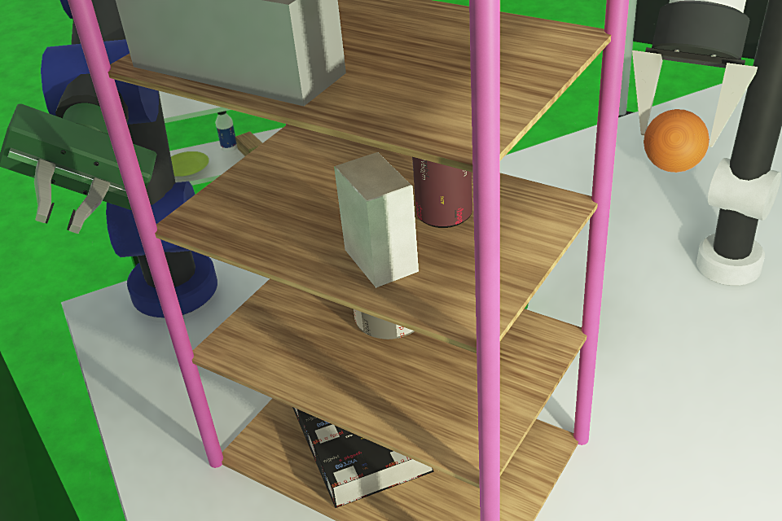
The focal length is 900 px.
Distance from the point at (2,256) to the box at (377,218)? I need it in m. Roughly 2.333 m.
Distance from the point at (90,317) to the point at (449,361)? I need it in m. Roughly 0.620 m.
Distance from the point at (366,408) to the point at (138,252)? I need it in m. Roughly 0.504 m.
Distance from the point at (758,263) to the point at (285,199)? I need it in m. Roughly 0.707 m.
